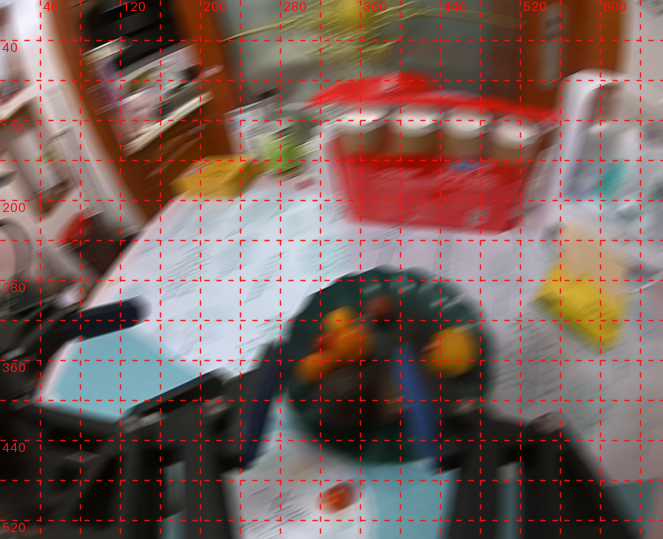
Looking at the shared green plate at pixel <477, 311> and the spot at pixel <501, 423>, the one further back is the shared green plate at pixel <477, 311>.
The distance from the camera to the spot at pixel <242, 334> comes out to 38.7 centimeters.
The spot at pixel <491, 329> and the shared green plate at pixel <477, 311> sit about 3.1 centimeters from each other.
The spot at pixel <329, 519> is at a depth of 22.5 centimeters.
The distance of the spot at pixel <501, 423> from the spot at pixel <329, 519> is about 26.7 centimeters.
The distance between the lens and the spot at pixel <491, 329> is 33.3 centimeters.
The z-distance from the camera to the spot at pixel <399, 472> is 24.9 centimeters.
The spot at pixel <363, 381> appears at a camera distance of 27.0 centimeters.
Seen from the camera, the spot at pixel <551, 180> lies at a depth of 33.1 centimeters.
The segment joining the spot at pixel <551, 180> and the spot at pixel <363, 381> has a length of 37.8 centimeters.
